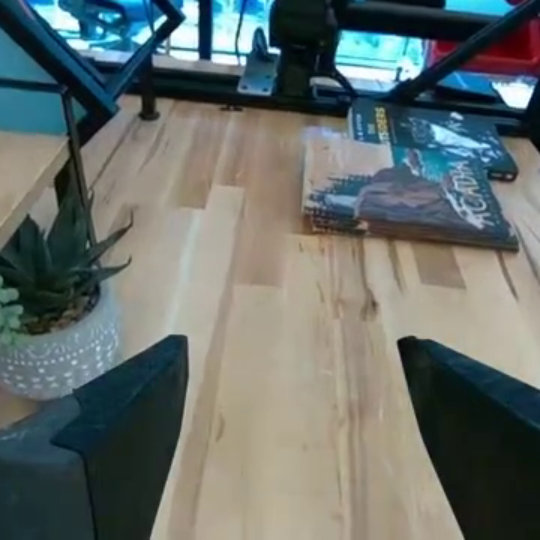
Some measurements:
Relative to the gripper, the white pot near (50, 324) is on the left.
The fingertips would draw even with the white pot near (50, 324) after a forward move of 0.186m.
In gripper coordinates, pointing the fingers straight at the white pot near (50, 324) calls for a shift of 0.144m left and 0.082m down.
